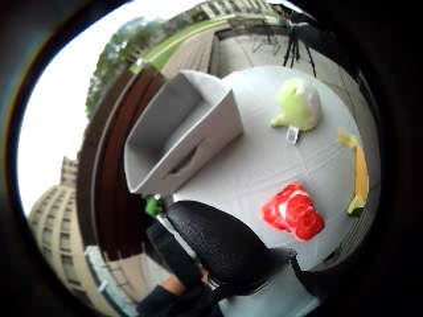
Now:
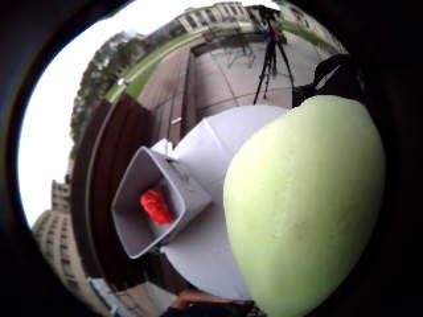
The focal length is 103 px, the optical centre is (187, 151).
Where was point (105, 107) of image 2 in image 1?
[126, 76]
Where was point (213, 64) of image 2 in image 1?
[238, 47]
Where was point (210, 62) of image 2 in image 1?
[235, 46]
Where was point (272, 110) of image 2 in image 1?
[298, 72]
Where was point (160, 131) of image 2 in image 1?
hidden
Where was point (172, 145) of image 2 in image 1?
hidden
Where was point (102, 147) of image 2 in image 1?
[122, 108]
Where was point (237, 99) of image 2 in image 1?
hidden
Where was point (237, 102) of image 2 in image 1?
hidden
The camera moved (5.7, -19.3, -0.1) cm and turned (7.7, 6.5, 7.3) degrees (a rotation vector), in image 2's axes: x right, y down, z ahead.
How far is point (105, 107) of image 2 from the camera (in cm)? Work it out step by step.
Same point in image 1: (126, 76)
Lens distortion: too large to triangulate
Estimated depth: about 114.2 cm
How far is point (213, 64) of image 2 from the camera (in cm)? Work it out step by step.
Same point in image 1: (238, 47)
Lens distortion: too large to triangulate
Estimated depth: about 197.2 cm
